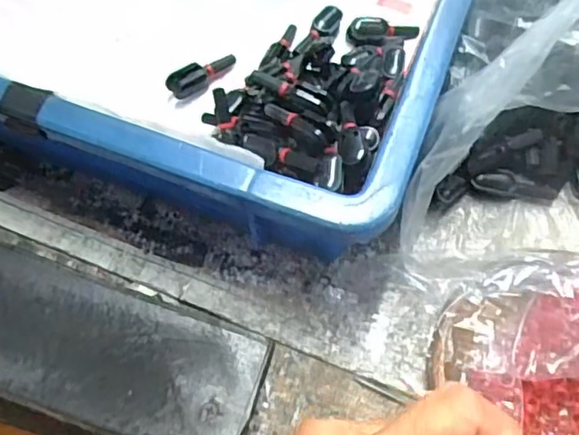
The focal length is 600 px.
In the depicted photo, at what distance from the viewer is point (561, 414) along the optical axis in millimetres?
252

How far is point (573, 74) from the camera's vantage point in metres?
0.270

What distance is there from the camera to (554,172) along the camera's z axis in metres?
0.308

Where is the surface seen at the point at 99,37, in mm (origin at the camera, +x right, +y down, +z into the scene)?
(-111, -105, 351)

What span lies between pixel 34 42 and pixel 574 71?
0.284 m

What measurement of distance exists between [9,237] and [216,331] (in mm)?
121

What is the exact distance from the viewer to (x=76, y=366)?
261 mm

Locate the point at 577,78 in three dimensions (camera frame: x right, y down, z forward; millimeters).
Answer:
(129, -62, 271)

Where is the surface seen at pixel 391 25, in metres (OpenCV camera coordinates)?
(0.060, -0.113, 0.356)

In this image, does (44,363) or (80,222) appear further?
(80,222)

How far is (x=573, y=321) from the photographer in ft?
0.818

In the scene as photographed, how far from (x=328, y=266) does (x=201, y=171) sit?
0.093 metres

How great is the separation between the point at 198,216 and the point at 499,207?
15.4 cm

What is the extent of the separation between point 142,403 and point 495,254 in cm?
17.7

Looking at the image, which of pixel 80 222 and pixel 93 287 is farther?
pixel 80 222

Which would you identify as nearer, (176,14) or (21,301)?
(21,301)

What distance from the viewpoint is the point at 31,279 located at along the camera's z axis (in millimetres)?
278

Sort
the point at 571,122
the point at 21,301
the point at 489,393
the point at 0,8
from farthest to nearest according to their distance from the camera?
the point at 0,8, the point at 571,122, the point at 21,301, the point at 489,393

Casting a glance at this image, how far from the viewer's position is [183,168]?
0.233 m

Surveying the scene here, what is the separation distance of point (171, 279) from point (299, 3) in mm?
187

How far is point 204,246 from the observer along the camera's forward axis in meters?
0.299

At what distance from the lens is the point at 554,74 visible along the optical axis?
27.3 cm

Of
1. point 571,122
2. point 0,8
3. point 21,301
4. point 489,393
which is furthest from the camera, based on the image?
point 0,8
